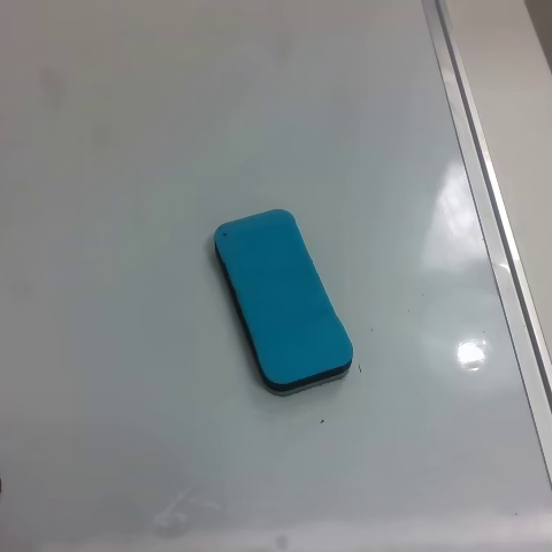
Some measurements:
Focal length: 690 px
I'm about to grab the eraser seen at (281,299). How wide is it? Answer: It's about 5.0cm across.
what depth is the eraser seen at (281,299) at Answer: About 38.6cm from the camera.
